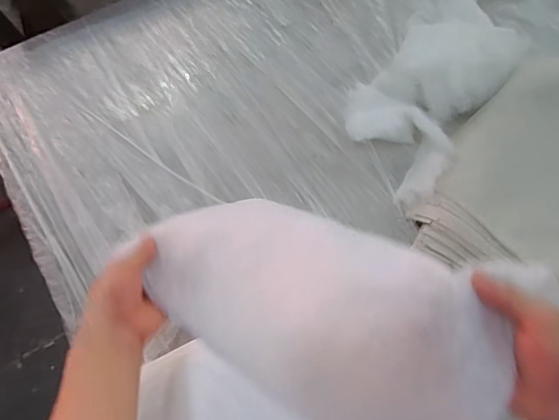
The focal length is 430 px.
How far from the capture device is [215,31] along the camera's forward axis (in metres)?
1.007

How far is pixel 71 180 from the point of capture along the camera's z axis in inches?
34.05

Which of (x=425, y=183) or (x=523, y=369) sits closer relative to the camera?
(x=523, y=369)

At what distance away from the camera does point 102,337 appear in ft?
1.443

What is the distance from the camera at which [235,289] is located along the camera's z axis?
18.94 inches

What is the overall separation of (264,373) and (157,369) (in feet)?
0.859

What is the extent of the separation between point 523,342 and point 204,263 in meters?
0.332

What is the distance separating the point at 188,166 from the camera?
870mm

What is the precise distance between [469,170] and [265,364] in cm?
52.7

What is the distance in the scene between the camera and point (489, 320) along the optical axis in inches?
14.05

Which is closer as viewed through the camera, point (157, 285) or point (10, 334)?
point (157, 285)

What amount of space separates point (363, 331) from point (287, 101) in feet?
2.022

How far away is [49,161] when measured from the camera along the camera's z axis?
0.884m

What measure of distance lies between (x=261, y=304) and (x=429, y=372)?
17.9cm

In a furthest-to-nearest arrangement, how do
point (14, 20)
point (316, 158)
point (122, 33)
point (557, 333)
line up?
point (14, 20) → point (122, 33) → point (316, 158) → point (557, 333)

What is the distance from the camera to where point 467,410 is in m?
0.348

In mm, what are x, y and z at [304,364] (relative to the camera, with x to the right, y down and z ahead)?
(25, 148, 421)

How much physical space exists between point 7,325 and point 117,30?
3.291 ft

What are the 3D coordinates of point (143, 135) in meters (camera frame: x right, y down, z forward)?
(-0.274, -0.152, 0.899)

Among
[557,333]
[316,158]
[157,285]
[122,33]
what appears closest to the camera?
[557,333]

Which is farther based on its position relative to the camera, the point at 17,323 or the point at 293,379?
the point at 17,323

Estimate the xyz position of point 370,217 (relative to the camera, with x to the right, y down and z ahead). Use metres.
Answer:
(0.171, 0.014, 0.795)

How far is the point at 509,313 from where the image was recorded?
345mm
